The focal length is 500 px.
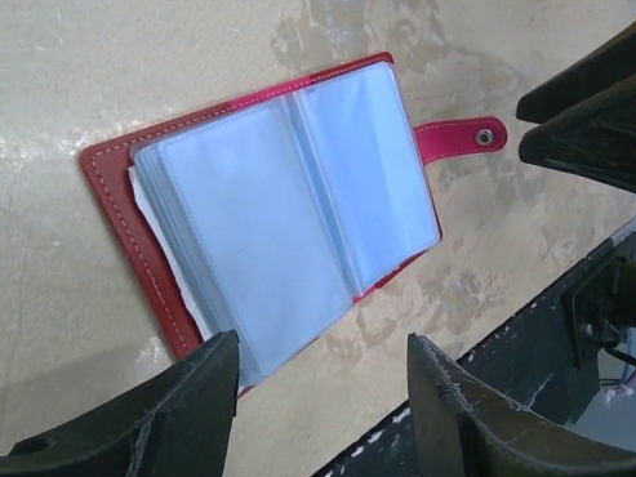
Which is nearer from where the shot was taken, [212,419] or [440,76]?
[212,419]

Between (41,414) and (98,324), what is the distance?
0.030 meters

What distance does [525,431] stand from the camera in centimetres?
7.5

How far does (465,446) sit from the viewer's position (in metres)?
0.076

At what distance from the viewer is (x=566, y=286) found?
15.78 inches

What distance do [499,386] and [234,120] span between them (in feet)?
0.827

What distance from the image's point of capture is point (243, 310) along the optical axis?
184mm

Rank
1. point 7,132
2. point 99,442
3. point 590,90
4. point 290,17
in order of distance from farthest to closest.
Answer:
point 590,90
point 290,17
point 7,132
point 99,442

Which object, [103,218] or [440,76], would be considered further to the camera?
[440,76]

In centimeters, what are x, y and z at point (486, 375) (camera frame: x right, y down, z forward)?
(11.0, 9.0, 31.8)

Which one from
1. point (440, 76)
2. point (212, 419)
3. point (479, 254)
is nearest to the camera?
point (212, 419)

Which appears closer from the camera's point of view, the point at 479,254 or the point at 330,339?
the point at 330,339

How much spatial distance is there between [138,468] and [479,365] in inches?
10.77

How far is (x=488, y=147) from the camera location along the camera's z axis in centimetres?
26.5

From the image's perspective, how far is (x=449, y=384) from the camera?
0.098 metres

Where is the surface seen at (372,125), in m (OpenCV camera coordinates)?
(0.025, -0.052, 0.234)

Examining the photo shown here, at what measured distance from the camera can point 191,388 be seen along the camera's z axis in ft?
0.330

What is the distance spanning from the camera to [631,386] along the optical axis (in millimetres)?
483

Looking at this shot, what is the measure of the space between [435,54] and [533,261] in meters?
0.174

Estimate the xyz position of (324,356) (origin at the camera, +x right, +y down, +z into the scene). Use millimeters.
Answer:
(3, 54, 228)

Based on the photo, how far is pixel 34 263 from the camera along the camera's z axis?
0.153 meters

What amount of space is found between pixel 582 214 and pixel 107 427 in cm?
44.3

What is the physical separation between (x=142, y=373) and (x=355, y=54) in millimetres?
169
